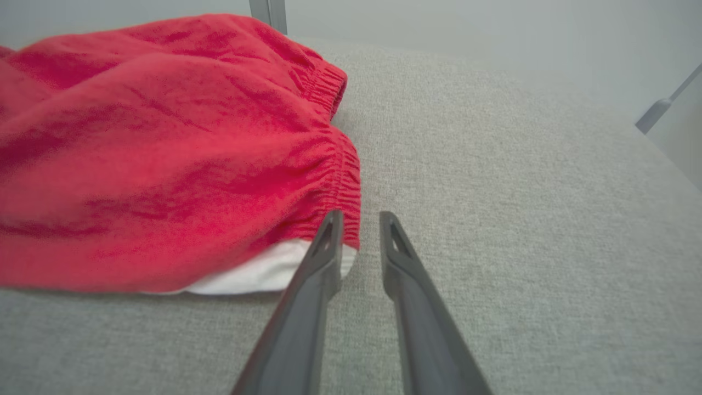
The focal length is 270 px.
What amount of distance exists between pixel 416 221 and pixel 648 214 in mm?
166

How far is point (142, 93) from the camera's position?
113 millimetres

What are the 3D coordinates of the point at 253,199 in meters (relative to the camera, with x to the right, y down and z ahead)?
(-0.043, 0.002, 0.121)

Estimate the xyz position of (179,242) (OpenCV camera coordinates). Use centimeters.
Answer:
(-7.1, 2.0, 11.2)

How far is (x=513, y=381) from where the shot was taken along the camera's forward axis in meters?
0.107

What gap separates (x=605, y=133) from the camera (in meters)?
0.238

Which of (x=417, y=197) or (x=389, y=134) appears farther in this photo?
(x=389, y=134)

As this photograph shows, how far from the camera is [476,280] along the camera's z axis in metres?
0.132

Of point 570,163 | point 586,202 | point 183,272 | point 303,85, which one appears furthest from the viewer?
point 570,163

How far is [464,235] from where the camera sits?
0.483 feet

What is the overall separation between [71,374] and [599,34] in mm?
859

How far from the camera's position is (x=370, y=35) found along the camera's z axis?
579 mm

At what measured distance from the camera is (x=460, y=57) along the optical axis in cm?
32.4

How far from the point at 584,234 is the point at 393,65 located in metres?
0.224

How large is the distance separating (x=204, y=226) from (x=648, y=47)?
34.62 inches

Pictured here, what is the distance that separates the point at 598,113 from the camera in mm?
266

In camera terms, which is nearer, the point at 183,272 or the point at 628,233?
the point at 183,272

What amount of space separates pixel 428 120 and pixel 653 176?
18.6cm

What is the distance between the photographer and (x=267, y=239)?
4.72 inches

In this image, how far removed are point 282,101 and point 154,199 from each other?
0.069 metres

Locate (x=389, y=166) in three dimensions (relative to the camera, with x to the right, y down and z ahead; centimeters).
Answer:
(2.5, -1.9, 17.5)

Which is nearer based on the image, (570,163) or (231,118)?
(231,118)

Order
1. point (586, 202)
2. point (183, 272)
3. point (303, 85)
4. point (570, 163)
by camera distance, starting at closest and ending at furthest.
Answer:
point (183, 272) < point (303, 85) < point (586, 202) < point (570, 163)
